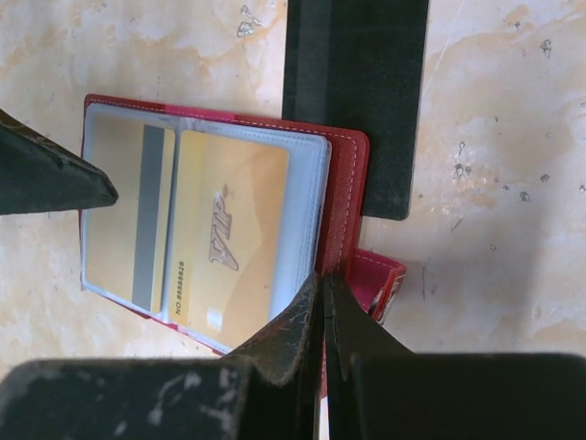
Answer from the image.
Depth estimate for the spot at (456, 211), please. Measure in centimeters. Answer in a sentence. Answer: Looking through the camera, the spot at (456, 211) is about 12.9 centimeters away.
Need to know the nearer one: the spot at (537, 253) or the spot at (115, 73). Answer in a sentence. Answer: Checking the spot at (537, 253) against the spot at (115, 73), the one with less depth is the spot at (537, 253).
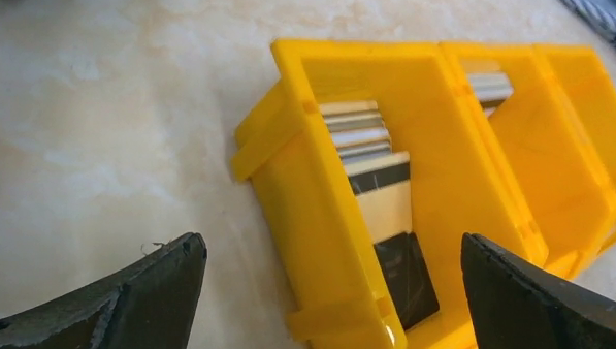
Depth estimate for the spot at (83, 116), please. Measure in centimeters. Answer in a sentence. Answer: Looking through the camera, the spot at (83, 116) is about 22.2 centimeters away.
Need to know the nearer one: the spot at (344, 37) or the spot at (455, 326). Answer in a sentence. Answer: Checking the spot at (344, 37) against the spot at (455, 326), the one with less depth is the spot at (455, 326).
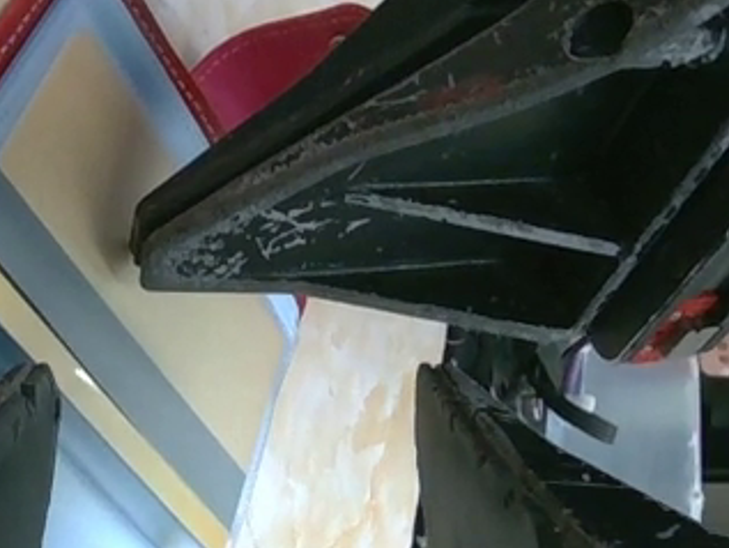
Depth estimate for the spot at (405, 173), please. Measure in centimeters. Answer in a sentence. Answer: Looking through the camera, the spot at (405, 173) is about 16.1 centimeters away.
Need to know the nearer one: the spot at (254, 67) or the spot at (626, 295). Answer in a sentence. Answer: Checking the spot at (254, 67) against the spot at (626, 295), the one with less depth is the spot at (626, 295).
